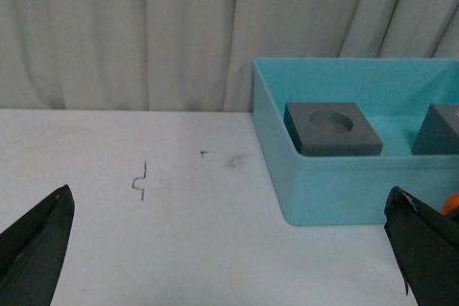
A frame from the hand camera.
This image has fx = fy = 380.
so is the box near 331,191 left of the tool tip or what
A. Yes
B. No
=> B.
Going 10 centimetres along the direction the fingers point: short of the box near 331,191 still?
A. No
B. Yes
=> B.
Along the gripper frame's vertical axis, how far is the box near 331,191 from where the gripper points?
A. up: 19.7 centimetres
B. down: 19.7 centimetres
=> B.
